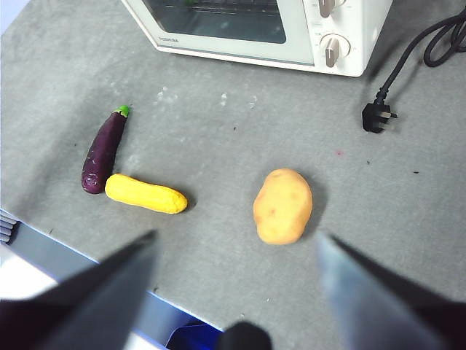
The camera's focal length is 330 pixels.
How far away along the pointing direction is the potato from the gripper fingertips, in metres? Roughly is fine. 0.21 m ahead.
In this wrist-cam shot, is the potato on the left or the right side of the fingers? That's right.
